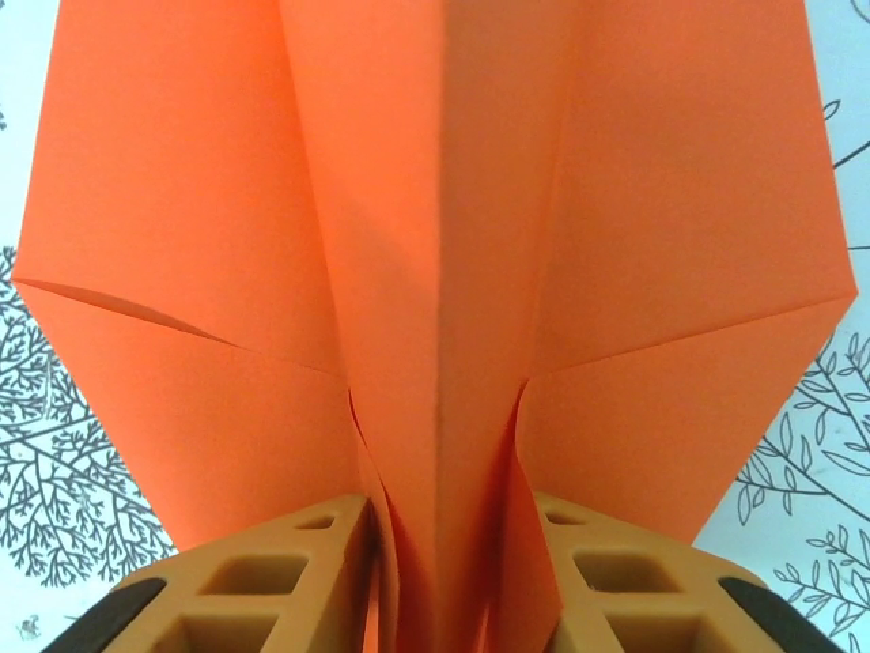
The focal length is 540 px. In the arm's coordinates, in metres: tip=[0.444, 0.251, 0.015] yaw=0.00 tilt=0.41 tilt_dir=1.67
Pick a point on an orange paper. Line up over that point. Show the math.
Orange paper: at (432, 211)
Spot straight below the gripper: (439, 520)
Error right in the image ≈ 0.001 m
Error up in the image ≈ 0.050 m
Image right, in the arm's axes = (cos(yaw), sin(yaw)) = (cos(0.00), sin(0.00)) = (1.000, 0.000)
Image up, in the arm's axes = (-sin(yaw), cos(yaw)) = (0.000, 1.000)
Move = error right × image right + error up × image up = 0.001 × (1.000, 0.000) + 0.050 × (0.000, 1.000) = (0.001, 0.050) m
Target = tip + move = (0.444, 0.251) + (0.001, 0.050) = (0.445, 0.301) m
Length of the move = √(0.001² + 0.050²) = 0.050 m
Lined up to begin with (within 0.02 m)? 0.050 ≥ 0.02, so no
